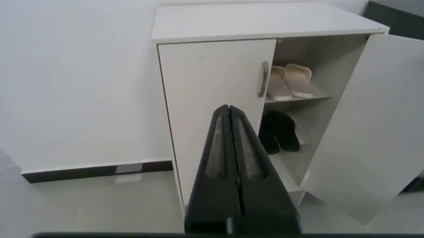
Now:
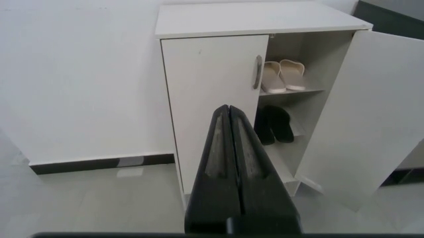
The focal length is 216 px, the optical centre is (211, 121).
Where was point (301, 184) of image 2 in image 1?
[307, 193]
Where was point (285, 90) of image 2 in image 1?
[291, 97]
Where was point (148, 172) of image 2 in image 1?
[146, 179]
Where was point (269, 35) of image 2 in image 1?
[276, 39]
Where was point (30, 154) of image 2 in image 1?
[22, 161]
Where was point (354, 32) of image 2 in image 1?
[368, 35]
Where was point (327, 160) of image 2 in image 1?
[335, 170]
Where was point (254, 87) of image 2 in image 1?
[260, 95]
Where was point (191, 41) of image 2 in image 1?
[191, 46]
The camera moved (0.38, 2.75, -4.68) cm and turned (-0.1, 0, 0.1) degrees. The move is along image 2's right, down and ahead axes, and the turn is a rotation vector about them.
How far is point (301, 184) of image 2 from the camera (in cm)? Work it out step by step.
Match in image 1: (307, 193)
Lens distortion: small
With the camera's turn undone = (307, 193) rotated by (0.1, 0, -0.1) degrees = (307, 192)
Disparity in y = 192 - 184 = 8 px, too small to triangulate
Depth ≈ 109.3 cm
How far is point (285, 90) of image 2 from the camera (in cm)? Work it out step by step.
Match in image 1: (291, 97)
Lens distortion: small
With the camera's turn undone = (291, 97) rotated by (0.1, 0, -0.1) degrees = (291, 96)
Disparity in x = 291 - 285 = 6 px, too small to triangulate
Depth ≈ 69.1 cm
